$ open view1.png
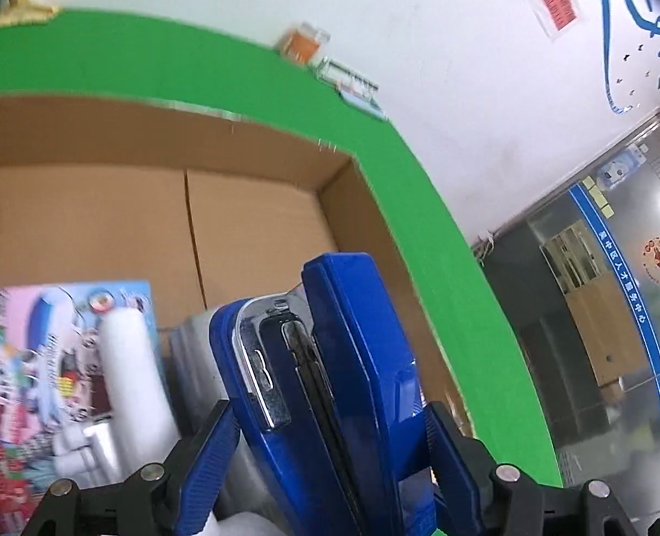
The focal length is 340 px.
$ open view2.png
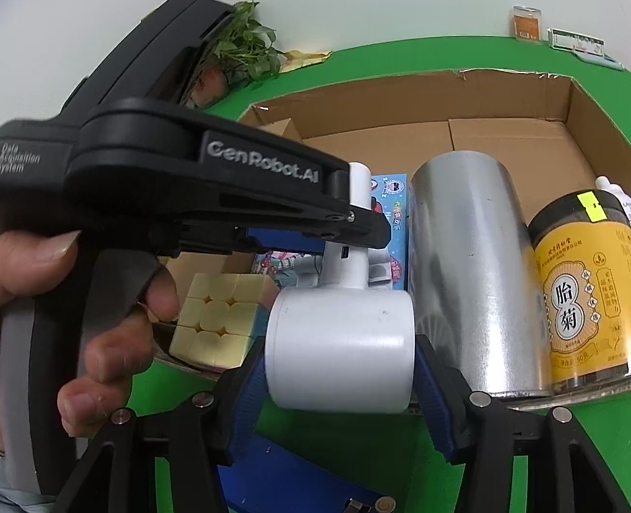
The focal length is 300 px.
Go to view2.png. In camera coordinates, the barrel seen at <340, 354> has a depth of 4.1in.
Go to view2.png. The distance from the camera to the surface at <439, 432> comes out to 2.8in.
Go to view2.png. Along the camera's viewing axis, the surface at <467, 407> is 2.7in out.
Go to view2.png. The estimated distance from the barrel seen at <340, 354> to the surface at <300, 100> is 13.2in.
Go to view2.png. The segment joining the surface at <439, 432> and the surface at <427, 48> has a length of 28.8in.
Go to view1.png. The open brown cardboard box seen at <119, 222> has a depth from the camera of 9.6in.
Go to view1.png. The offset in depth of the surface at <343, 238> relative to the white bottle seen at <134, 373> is 10.4in.
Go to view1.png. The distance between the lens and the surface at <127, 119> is 9.1in.
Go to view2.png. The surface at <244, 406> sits 3.2in from the camera.
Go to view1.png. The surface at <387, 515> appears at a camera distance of 3.5in.
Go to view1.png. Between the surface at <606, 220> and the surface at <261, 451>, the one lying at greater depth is the surface at <606, 220>.
